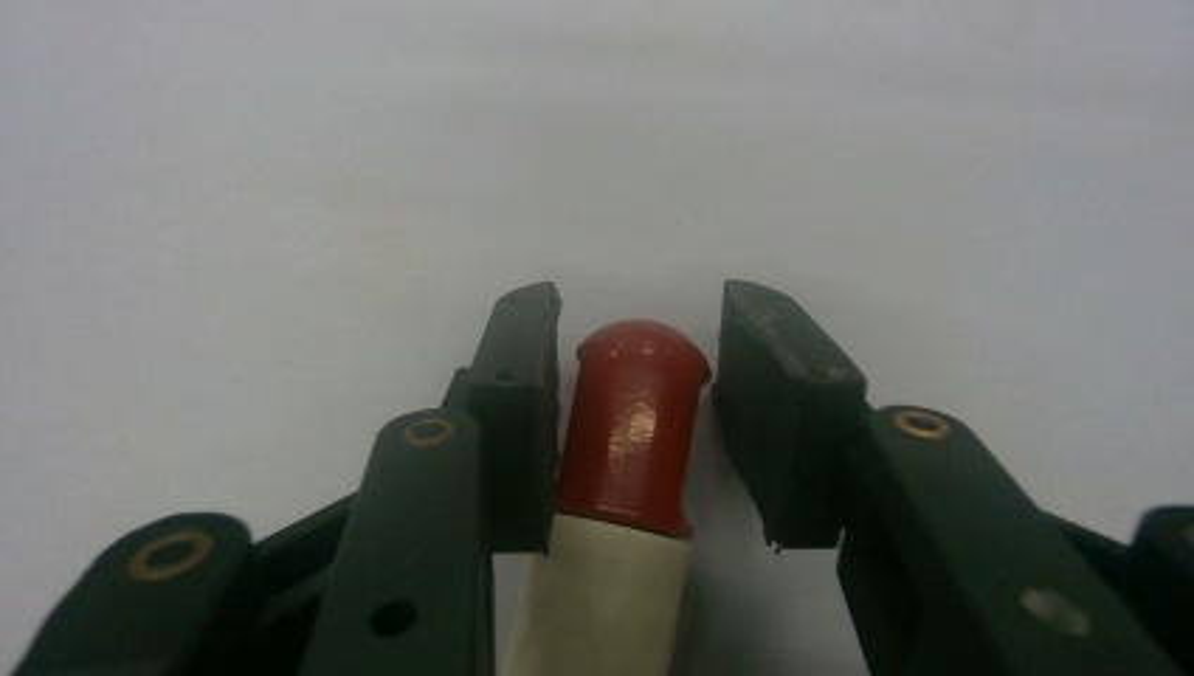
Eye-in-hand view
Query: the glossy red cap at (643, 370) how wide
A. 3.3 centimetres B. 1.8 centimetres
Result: B. 1.8 centimetres
